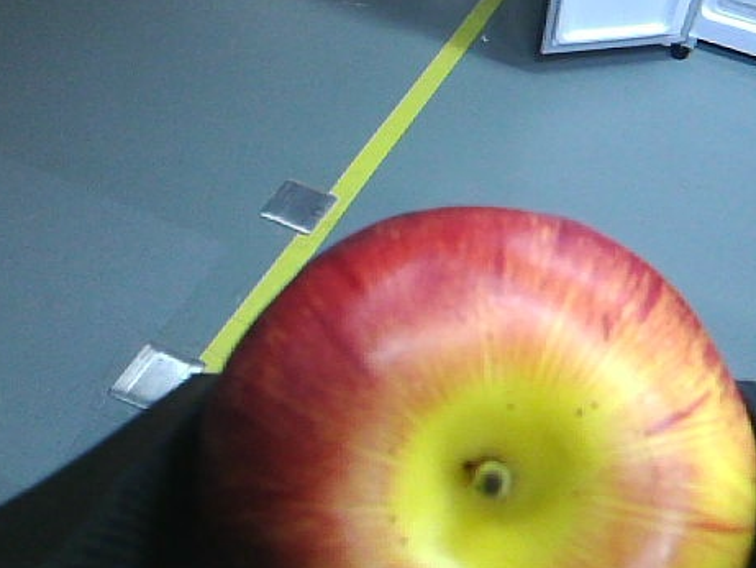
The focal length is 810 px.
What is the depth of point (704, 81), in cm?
203.2
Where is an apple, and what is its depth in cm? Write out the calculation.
Location: (478, 439)
Opposite edges: (200, 430), (750, 430)
Apparent size = 750 - 200 = 550 px
Physical size ~ 7.0 cm
Depth = focal length * physical size / apparent size = 810 * 7.0 / 550 = 10.3 cm
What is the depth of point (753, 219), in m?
1.745
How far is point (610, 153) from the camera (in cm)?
184.9
